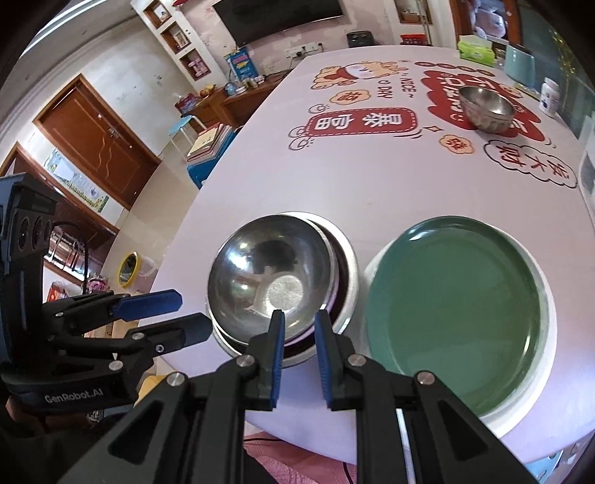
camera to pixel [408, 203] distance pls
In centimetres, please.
24.8

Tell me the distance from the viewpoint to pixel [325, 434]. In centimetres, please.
15.5

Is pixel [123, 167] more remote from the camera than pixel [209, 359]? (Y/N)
Y.

